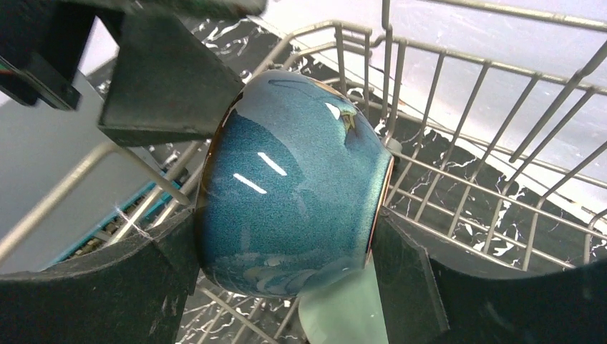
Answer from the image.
camera to the dish rack distance pls
Close to 24.9 centimetres.
For my lab report, what is the width of the teal bowl located at <298, 168>?
Around 7.0 centimetres across.
please estimate depth for the teal bowl located at <298, 168>
11.7 centimetres or so.
